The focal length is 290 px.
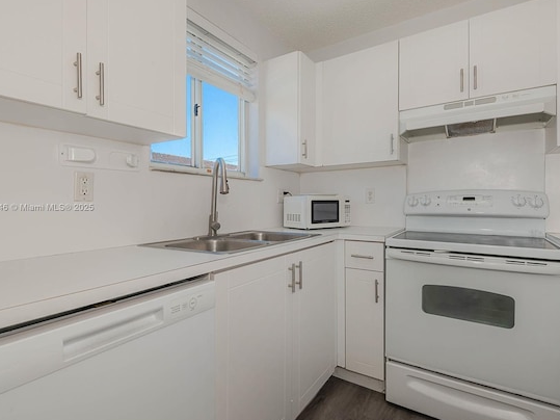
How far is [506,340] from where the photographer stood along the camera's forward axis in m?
1.35

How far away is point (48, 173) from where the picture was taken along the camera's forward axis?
1128mm

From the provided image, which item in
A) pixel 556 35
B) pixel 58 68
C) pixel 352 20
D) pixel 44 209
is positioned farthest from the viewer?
pixel 352 20

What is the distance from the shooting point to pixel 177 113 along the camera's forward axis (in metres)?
1.27

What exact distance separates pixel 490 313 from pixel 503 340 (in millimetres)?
126

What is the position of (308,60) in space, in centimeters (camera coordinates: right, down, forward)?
(22, -115, 220)

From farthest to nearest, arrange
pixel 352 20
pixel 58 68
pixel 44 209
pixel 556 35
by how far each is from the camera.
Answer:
pixel 352 20 > pixel 556 35 > pixel 44 209 > pixel 58 68

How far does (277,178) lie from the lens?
95.3 inches

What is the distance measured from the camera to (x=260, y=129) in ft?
7.31

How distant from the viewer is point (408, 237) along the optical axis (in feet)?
5.69

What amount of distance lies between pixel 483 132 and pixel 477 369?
1478mm

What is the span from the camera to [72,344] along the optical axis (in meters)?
0.67

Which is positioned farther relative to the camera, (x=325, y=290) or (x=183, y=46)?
(x=325, y=290)

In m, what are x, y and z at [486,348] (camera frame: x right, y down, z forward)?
(1.03, 0.69, 1.39)

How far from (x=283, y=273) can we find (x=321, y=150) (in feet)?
4.09

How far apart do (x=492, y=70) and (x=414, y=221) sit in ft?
3.54

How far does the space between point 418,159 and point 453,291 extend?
1084mm

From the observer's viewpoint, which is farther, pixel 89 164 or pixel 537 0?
pixel 537 0

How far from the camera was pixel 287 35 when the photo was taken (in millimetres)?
2447

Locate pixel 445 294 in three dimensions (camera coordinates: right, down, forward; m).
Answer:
(0.89, 0.45, 1.51)

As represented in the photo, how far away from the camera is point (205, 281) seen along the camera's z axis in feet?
3.33

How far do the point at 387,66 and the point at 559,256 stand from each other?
59.9 inches

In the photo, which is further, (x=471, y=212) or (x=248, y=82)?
(x=248, y=82)
